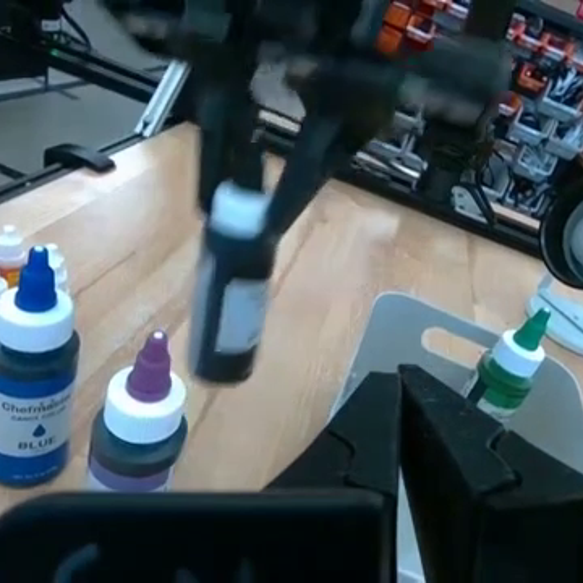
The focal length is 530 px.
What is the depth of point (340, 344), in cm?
41.8
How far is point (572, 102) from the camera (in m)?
2.058
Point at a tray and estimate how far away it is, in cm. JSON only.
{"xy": [549, 421], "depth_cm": 32.4}
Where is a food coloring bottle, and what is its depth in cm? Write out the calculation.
Position in the image: (140, 428)
Edge pixels: (102, 408), (184, 417)
Apparent span = √((184 - 102)² + (417 - 408)²) = 82 px
True span ≈ 2.9 cm
Distance from the camera = focal length · true span / apparent span = 530 · 2.9 / 82 = 18.7 cm
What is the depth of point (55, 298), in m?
0.208
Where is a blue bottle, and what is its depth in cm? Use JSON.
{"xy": [31, 348], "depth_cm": 20.4}
